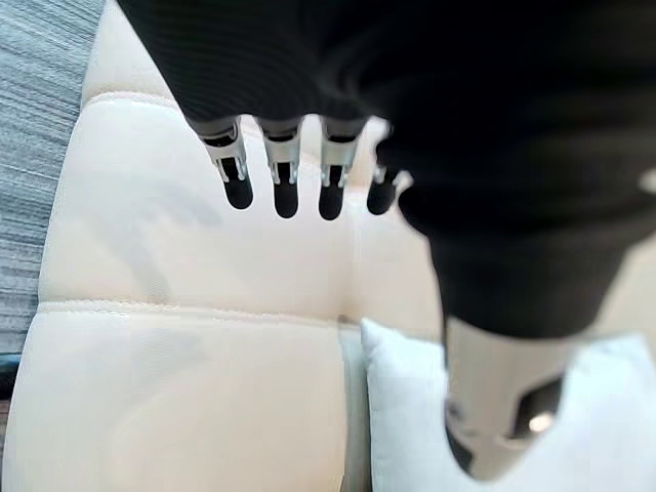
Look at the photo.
How far apart, point to point, are the spot at (403, 450) and the spot at (590, 146)?
1) 24.1 cm
2) 34.9 cm
2
depth from camera for the spot at (261, 199)
1) 21.1 cm
2) 31.3 cm
3) 46.5 cm
4) 69.1 cm
2
Is the spot at (233, 110) set back farther from the camera than the spot at (403, 450)?
1) Yes
2) No
2
For this image, determine the depth of the spot at (152, 325).
1) 14.7 cm
2) 5.3 cm
3) 8.8 cm
4) 24.6 cm
4
How far from the spot at (152, 325) is the spot at (502, 385)?
1) 25.1 cm
2) 53.9 cm
1
